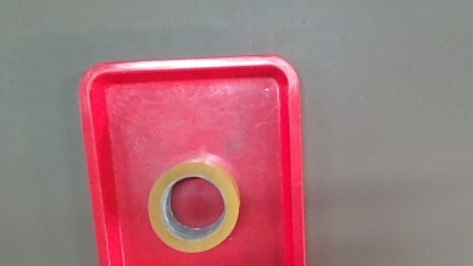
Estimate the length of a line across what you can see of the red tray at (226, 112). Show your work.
Real span ≈ 26.3 cm
Opposite edges: (92, 194), (302, 184)
Span in the image = √((302 − 92)² + (194 − 184)²) = 210 px
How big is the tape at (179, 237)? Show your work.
Real span ≈ 11.4 cm
Opposite edges: (193, 160), (193, 251)
Span in the image = 251 − 160 = 91 px
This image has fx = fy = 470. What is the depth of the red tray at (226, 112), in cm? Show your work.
Distance from the camera = focal length × real span / span in the image = 470 × 26.3 / 210 = 58.9 cm
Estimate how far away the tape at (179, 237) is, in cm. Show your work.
Distance from the camera = focal length × real span / span in the image = 470 × 11.4 / 91 = 58.9 cm
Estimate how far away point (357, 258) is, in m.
0.64
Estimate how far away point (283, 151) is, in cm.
60.5
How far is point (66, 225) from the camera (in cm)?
62.7
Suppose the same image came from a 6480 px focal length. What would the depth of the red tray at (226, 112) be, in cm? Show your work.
Distance from the camera = focal length × real span / span in the image = 6480 × 26.3 / 210 = 811.5 cm
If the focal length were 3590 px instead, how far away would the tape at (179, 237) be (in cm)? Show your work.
Distance from the camera = focal length × real span / span in the image = 3590 × 11.4 / 91 = 449.7 cm
